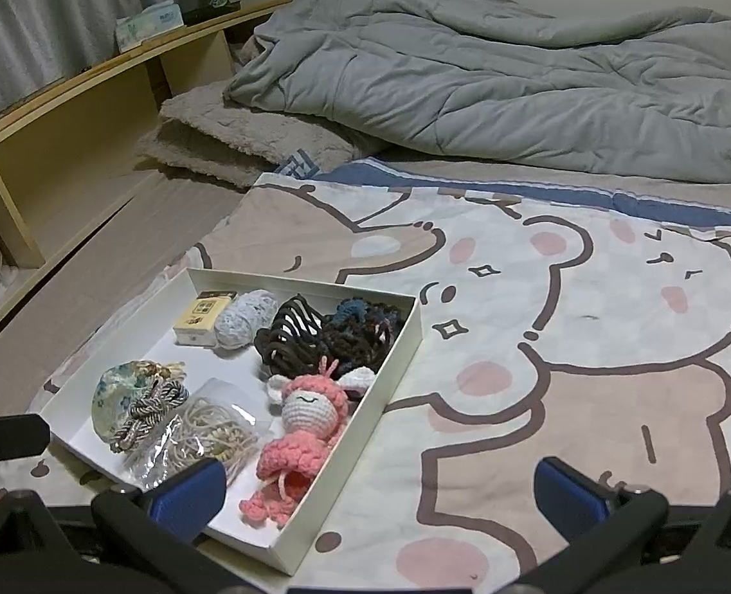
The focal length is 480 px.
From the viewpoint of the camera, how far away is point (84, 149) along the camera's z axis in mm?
1007

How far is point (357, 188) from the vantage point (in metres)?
0.714

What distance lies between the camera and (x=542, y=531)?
0.939 ft

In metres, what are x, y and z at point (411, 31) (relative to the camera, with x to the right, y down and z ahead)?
(0.090, -0.567, 0.904)

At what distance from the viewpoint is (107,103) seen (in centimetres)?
105.3

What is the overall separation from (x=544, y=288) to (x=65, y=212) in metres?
0.998

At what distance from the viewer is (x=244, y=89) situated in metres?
0.801

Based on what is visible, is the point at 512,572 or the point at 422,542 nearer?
the point at 512,572

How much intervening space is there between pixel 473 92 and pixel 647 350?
0.564m

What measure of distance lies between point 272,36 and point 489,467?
812 millimetres

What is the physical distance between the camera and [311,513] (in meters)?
0.303

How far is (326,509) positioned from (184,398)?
18.7 cm

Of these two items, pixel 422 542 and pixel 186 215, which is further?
pixel 186 215

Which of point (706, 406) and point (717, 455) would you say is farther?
point (706, 406)

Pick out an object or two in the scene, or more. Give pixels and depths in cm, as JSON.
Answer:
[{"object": "tissue box", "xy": [149, 22], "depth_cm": 98.6}, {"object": "wooden shelf", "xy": [72, 90], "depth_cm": 73.7}]

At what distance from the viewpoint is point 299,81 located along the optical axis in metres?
0.800

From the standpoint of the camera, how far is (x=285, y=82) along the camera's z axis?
803 mm

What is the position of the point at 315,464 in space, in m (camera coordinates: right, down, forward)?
(-0.035, 0.117, 0.321)
